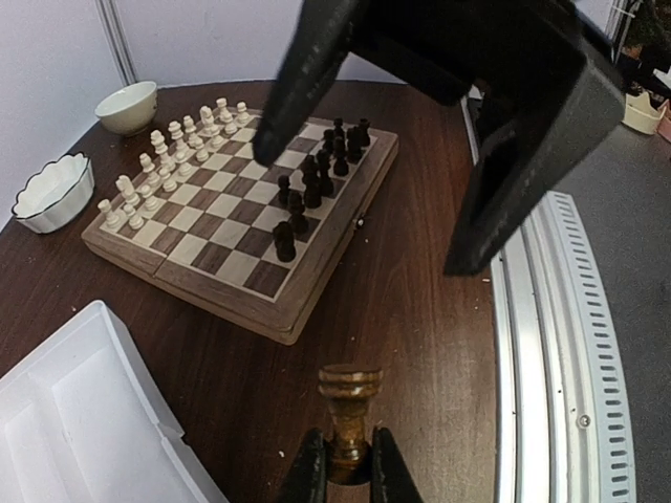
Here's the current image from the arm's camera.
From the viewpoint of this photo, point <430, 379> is 254mm away.
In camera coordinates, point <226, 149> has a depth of 406mm.
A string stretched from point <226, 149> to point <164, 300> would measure 205mm.
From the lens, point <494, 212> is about 92mm away.
